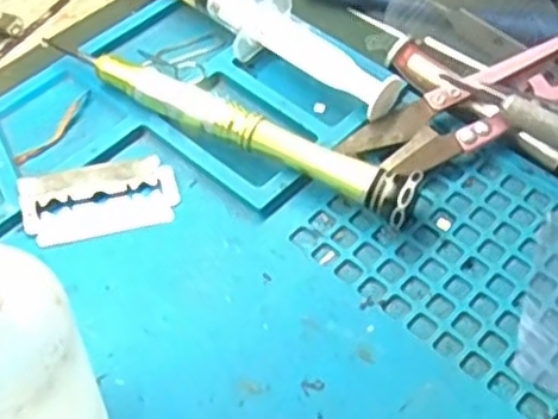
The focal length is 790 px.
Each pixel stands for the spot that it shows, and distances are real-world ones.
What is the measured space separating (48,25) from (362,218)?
133 millimetres

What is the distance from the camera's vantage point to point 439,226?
22.3 cm

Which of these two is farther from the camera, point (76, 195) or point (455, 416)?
point (76, 195)

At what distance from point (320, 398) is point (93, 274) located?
6.8 cm

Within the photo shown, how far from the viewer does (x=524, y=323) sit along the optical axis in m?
0.204

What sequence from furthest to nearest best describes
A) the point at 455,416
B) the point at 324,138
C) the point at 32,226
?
1. the point at 324,138
2. the point at 32,226
3. the point at 455,416

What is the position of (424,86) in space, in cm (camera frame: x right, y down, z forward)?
(4.5, -3.8, 24.8)

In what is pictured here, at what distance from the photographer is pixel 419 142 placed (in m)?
0.233

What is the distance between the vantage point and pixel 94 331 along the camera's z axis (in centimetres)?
19.9

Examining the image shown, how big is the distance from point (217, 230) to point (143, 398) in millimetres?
52

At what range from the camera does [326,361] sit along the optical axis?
196 mm

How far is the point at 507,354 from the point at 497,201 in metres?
0.049

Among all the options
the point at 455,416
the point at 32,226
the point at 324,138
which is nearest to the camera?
the point at 455,416

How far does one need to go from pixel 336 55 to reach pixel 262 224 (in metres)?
0.061

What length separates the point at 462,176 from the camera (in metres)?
0.234

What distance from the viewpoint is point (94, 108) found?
0.242 m

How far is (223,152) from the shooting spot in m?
0.231

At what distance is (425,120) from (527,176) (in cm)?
3.4

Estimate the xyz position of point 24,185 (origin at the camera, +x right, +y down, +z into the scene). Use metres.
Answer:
(-0.071, -0.007, 0.219)

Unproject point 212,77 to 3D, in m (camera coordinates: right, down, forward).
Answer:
(-0.021, -0.042, 0.252)

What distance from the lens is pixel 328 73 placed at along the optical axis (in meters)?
0.245
